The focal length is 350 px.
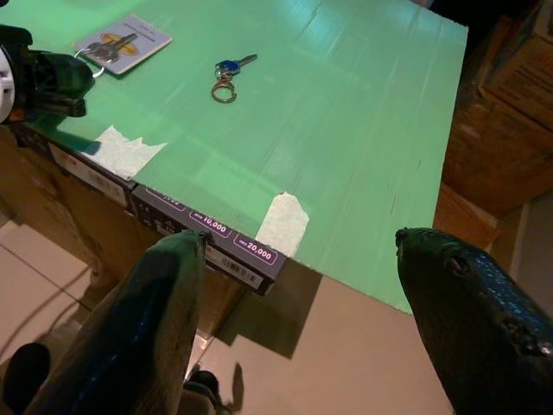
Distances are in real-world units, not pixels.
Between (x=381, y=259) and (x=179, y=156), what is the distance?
186 millimetres

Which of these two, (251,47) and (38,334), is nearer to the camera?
(251,47)

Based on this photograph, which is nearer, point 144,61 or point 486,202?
point 144,61

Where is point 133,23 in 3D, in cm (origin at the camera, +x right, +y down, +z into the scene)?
(-14.8, -18.4, 35.3)

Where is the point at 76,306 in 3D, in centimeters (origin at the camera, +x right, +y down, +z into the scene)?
(-40.4, 20.7, 69.0)

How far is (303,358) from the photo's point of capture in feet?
2.47

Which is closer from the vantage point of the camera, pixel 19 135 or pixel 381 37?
pixel 19 135

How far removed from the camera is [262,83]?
13.96 inches

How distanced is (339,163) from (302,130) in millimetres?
48

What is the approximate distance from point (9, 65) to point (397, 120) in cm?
33.5

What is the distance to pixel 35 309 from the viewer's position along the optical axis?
67.3 centimetres

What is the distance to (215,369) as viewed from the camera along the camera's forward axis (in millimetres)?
711

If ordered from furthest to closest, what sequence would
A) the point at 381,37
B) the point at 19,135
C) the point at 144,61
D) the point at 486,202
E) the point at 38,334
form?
1. the point at 486,202
2. the point at 38,334
3. the point at 381,37
4. the point at 144,61
5. the point at 19,135

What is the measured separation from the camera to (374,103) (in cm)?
37.8

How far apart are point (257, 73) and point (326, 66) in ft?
0.28

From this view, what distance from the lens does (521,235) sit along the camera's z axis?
2.854ft

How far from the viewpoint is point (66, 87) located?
0.26 meters

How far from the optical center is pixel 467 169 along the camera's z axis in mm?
927

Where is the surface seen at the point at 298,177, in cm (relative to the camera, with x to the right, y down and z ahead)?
(1.8, -2.2, 30.4)

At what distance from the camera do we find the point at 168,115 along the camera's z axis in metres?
0.31

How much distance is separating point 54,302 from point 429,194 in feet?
2.36

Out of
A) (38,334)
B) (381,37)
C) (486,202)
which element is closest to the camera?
(381,37)

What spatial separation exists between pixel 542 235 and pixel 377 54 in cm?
69.0
